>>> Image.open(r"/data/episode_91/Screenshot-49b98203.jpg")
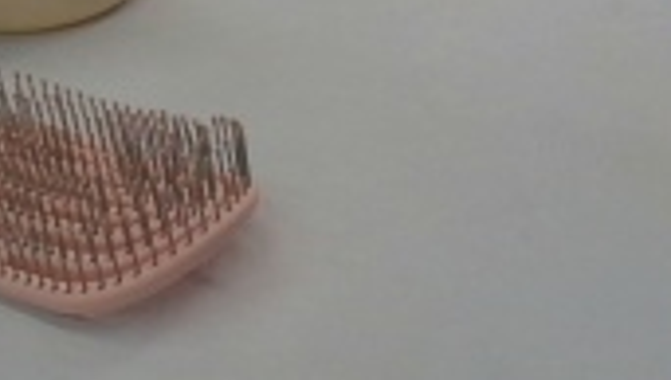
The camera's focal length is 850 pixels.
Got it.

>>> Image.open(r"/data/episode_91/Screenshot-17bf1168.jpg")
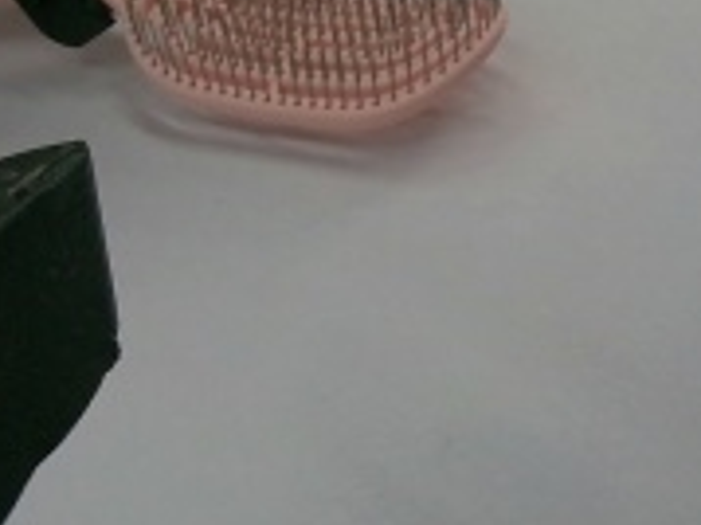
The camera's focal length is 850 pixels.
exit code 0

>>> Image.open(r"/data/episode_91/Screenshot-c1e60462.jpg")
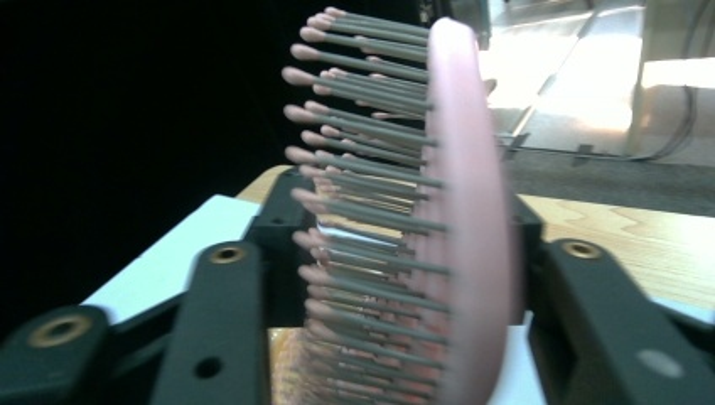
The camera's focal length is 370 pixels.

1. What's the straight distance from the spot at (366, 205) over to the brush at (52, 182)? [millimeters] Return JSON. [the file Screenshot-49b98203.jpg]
{"answer_mm": 93}
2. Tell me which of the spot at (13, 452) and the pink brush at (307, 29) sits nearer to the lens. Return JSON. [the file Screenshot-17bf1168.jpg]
{"answer": "spot at (13, 452)"}
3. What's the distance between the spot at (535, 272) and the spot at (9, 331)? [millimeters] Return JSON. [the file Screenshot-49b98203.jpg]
{"answer_mm": 138}
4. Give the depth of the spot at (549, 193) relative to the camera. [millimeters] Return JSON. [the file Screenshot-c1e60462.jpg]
{"answer_mm": 1298}
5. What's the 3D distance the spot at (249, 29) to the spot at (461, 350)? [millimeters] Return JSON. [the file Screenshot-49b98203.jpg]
{"answer_mm": 222}
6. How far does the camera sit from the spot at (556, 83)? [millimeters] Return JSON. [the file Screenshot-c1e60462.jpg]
{"answer_mm": 1859}
